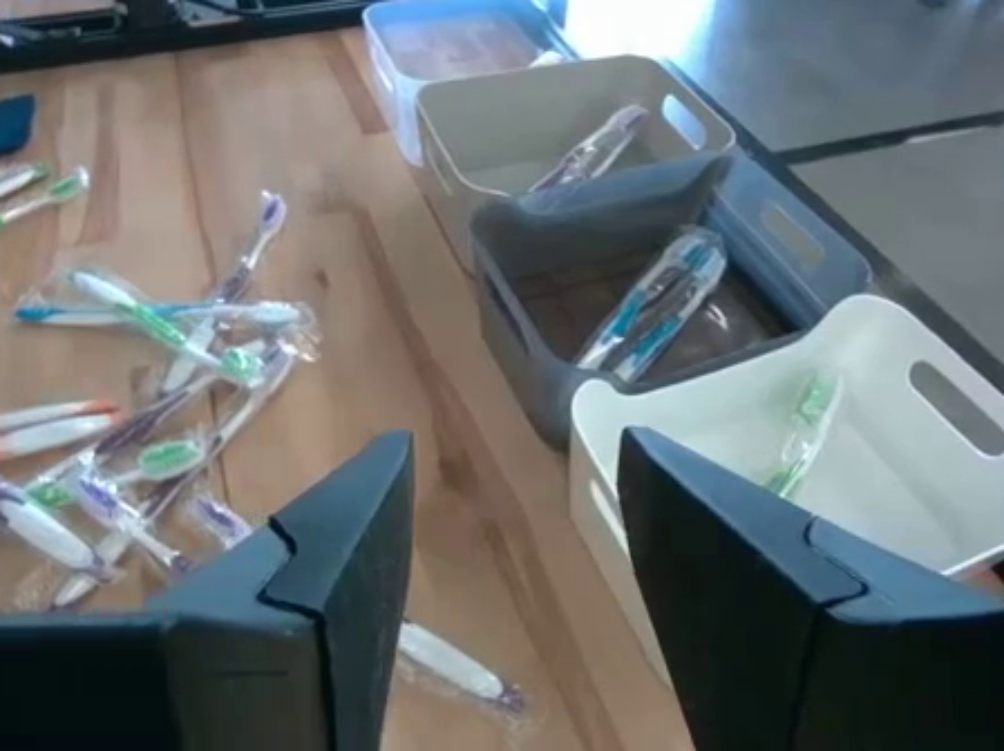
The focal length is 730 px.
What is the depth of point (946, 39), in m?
2.543
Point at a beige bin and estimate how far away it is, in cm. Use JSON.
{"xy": [504, 121], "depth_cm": 54.8}
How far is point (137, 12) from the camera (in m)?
0.693
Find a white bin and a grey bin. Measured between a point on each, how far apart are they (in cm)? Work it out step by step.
White bin: at (946, 495), depth ≈ 37.1 cm
Grey bin: at (564, 258), depth ≈ 48.1 cm
Difference in the image plane ≈ 22.6 cm
Depth difference = 48.1 - 37.1 = 11.0 cm
Straight-line distance = sqrt(difference in the image plane^2 + depth difference^2) = sqrt(22.6^2 + 11.0^2) = 25.1 cm
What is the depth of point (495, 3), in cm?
70.6
